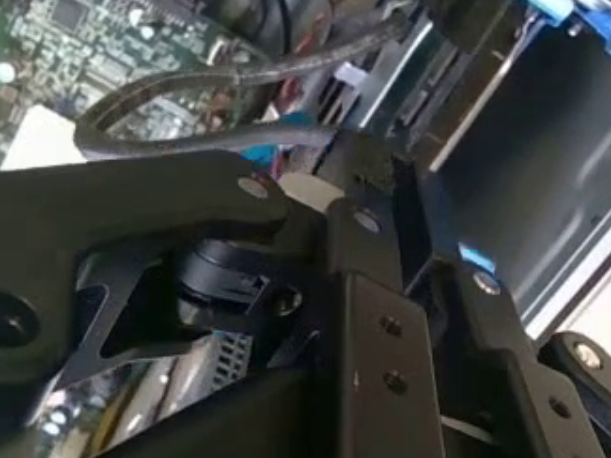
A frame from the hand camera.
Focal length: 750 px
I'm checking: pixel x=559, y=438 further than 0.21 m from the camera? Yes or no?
no
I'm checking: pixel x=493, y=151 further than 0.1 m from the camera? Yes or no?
yes
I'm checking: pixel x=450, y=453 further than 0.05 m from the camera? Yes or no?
yes
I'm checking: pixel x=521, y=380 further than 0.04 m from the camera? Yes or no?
yes
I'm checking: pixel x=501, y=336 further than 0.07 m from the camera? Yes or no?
yes
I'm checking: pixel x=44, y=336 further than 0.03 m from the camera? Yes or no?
yes
